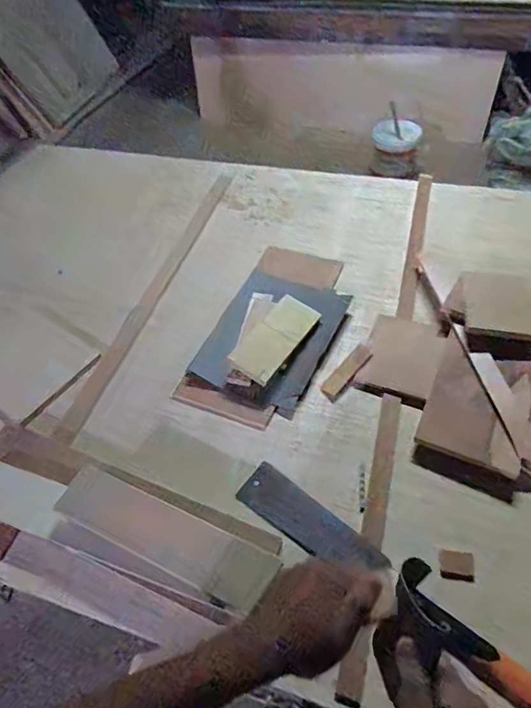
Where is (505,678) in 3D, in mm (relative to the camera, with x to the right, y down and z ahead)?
(300, 405, 581)

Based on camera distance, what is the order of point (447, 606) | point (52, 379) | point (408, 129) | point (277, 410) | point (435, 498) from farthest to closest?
point (408, 129), point (52, 379), point (277, 410), point (435, 498), point (447, 606)

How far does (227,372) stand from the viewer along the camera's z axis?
867 mm

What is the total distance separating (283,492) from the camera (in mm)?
738

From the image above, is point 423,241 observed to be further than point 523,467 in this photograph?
Yes

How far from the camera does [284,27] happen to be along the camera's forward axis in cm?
241.7

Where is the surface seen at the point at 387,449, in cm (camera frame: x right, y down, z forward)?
(20.6, 16.1, 77.8)

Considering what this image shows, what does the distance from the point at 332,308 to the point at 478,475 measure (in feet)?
1.392

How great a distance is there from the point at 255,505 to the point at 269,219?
0.776 meters

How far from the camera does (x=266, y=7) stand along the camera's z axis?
7.419ft

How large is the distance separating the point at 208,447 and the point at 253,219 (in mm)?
668

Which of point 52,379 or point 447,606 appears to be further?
point 52,379

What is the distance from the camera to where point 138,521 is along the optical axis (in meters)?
0.774

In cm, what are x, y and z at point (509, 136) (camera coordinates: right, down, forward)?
(106.9, -95.2, 196.5)

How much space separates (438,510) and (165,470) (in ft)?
1.470

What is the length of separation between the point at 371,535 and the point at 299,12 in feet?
8.739

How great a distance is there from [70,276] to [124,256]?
0.837 feet

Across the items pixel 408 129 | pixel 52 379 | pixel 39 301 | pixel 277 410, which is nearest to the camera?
pixel 277 410

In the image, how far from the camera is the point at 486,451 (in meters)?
0.738

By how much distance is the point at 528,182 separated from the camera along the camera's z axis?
6.222 feet

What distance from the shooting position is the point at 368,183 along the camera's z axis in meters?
1.261

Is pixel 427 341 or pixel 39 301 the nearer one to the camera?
pixel 427 341

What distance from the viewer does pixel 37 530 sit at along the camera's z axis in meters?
0.729
